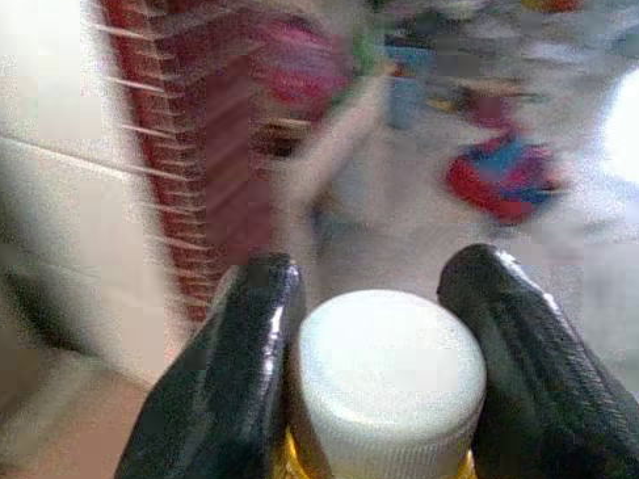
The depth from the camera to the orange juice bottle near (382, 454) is 0.06 m.
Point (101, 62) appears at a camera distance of 0.54 m.
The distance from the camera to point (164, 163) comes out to 0.57 m.
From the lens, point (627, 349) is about 0.97 m away.
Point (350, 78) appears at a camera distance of 0.97 m.
